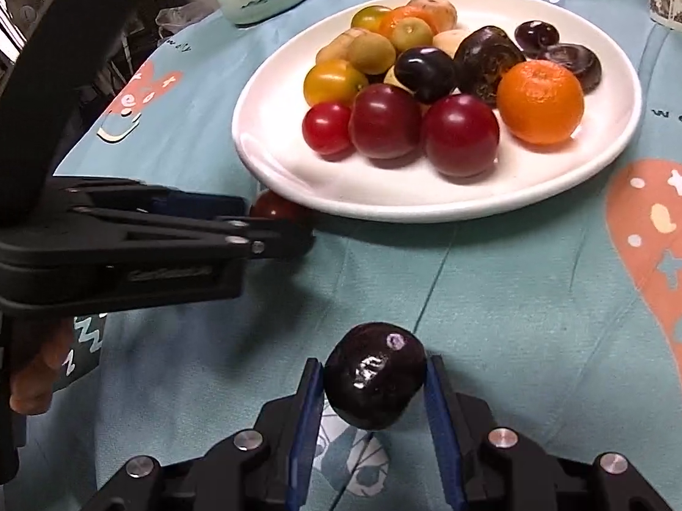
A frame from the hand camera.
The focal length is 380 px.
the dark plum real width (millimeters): 30
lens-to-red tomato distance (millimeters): 180
